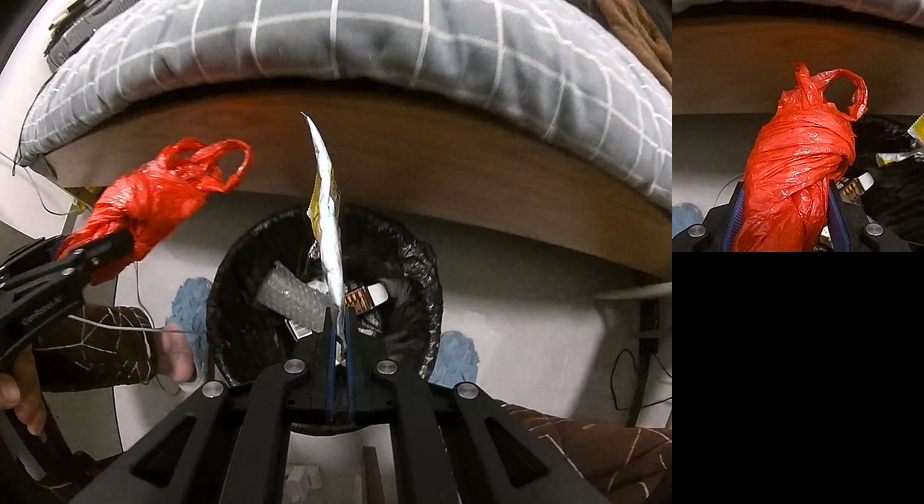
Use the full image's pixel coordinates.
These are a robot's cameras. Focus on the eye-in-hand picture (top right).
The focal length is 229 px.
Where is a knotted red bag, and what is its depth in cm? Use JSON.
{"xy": [790, 187], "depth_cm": 9.6}
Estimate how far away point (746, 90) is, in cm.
26.9
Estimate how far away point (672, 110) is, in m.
0.30
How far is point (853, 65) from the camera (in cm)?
22.9
